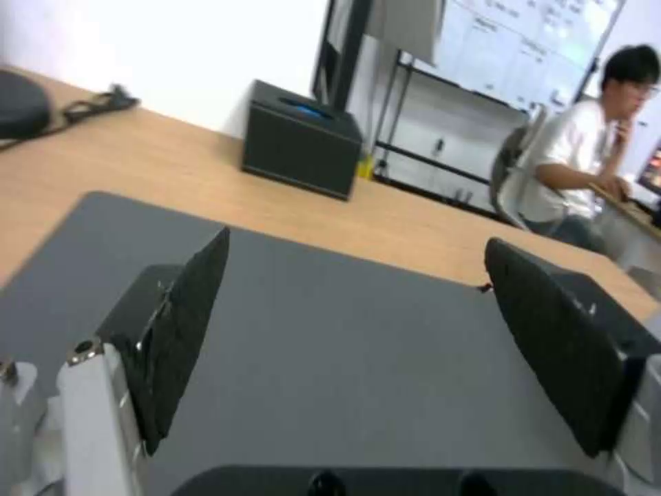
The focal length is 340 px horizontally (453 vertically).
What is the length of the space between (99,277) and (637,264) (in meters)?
1.880

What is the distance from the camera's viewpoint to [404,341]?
37.8cm

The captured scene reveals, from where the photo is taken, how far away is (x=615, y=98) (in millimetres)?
1876

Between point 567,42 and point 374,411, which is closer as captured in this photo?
point 374,411

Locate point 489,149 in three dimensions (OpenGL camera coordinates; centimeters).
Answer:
(157.5, 74.8, -326.4)

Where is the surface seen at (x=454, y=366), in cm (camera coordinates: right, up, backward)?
(13.9, -9.6, -37.1)

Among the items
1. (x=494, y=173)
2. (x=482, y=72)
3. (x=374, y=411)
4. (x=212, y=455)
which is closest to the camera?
(x=212, y=455)

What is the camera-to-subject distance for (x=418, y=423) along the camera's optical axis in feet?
1.005

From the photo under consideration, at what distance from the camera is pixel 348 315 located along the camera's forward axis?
382mm

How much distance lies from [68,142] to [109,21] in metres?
0.219

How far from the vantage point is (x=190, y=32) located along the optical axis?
613mm

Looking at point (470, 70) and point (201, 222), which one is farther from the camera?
point (470, 70)

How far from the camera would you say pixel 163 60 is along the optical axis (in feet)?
2.052

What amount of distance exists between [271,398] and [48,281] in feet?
0.735

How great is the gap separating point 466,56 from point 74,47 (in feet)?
9.303

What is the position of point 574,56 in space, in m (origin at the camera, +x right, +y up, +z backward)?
(2.115, 1.259, -2.848)

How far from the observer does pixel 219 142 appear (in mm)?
643

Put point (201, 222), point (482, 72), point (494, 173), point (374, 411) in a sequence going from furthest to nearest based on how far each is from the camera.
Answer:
point (482, 72) > point (494, 173) > point (201, 222) > point (374, 411)

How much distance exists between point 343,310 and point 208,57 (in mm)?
478

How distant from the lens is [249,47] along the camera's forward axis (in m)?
0.636

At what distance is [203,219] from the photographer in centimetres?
43.4

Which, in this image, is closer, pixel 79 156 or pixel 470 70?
pixel 79 156

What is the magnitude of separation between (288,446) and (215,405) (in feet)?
0.205
